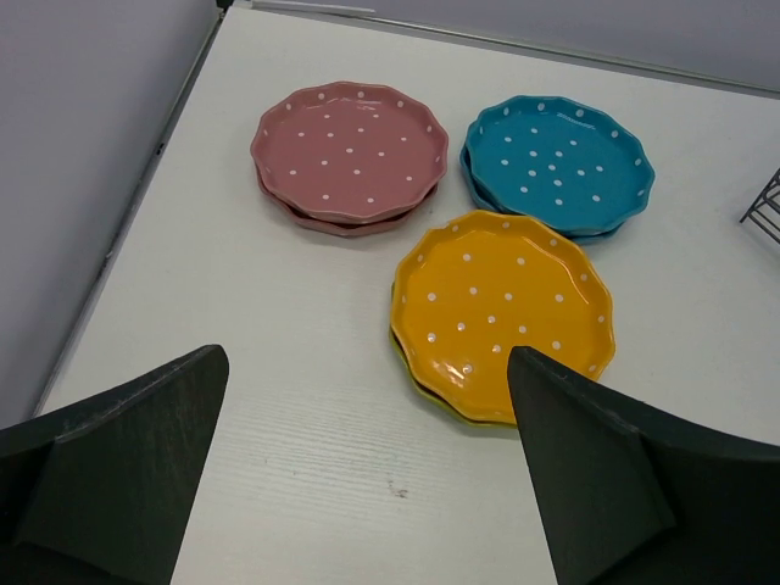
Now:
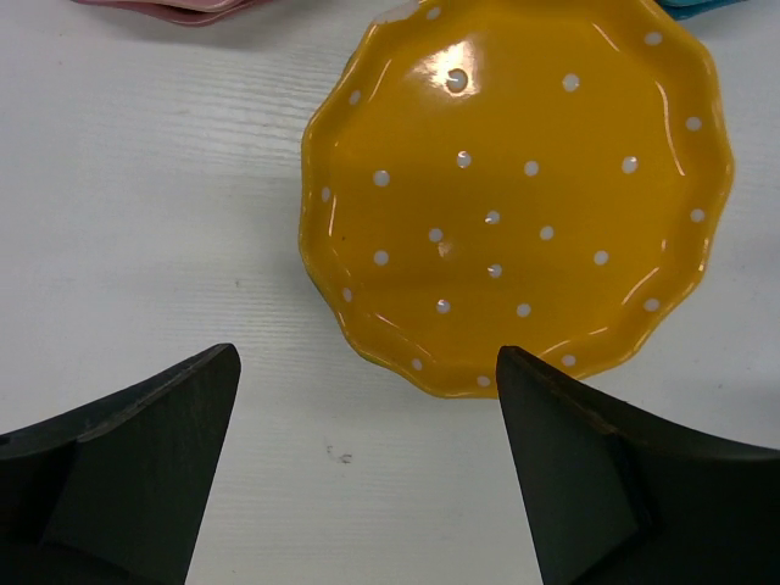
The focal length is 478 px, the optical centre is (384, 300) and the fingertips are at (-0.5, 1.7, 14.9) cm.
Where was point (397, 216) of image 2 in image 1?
[440, 315]
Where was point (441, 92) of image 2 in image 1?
[460, 261]
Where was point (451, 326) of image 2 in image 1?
[474, 380]
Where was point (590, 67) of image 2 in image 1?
[528, 255]
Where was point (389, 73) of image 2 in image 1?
[435, 251]
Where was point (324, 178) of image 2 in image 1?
[403, 291]
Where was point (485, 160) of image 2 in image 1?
[484, 291]
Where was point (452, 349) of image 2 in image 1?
[477, 395]
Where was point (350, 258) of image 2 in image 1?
[414, 335]
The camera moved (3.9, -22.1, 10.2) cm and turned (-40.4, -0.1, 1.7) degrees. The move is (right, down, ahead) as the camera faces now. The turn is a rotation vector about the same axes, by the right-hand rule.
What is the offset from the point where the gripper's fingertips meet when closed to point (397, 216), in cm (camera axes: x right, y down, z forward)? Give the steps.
Same point in image 1: (440, 315)
Lens distortion: small
Without the rotation = (440, 315) rotated by (40.4, 0.1, -1.7) degrees = (451, -84)
Shift in y = -84 − 216 = -300 px
Pixels from centre = -84 − 300 = -384 px
Depth = (focal length × move down − pixels from centre × move ahead) ÷ shift = (478 × (-22.1) − (-384) × 10.2) ÷ (-300) = (-10563.8 − (-3916.8)) ÷ (-300) = -6647 ÷ (-300) = 22.2 cm
Right of the camera = (x − centre x) × depth ÷ focal length = (397 − 384) × 22.2 ÷ 478 = 0.6 cm
Down from the camera = (y − centre y) × depth ÷ focal length = (216 − 300) × 22.2 ÷ 478 = -3.9 cm
From the fingertips = (right, down, depth) − fingertips = (0.6, -3.9, 22.2) − (-0.5, 1.7, 14.9) = (1.1, -5.6, 7.3) cm
Between the fingers? no
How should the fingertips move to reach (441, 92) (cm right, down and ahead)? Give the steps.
Same point in image 1: (460, 261)
Lens distortion: small
Without the rotation = (460, 261) rotated by (40.4, 0.1, -1.7) degrees = (484, -183)
Shift in y = -183 − 92 = -275 px
Pixels from centre = -183 − 300 = -483 px
Depth = (focal length × move down − pixels from centre × move ahead) ÷ shift = (478 × (-22.1) − (-483) × 10.2) ÷ (-275) = (-10563.8 − (-4926.6)) ÷ (-275) = -5637.2 ÷ (-275) = 20.5 cm
Right of the camera = (x − centre x) × depth ÷ focal length = (441 − 384) × 20.5 ÷ 478 = 2.4 cm
Down from the camera = (y − centre y) × depth ÷ focal length = (92 − 300) × 20.5 ÷ 478 = -8.9 cm
From the fingertips = (right, down, depth) − fingertips = (2.4, -8.9, 20.5) − (-0.5, 1.7, 14.9) = (2.9, -10.6, 5.6) cm
Between the fingers? no
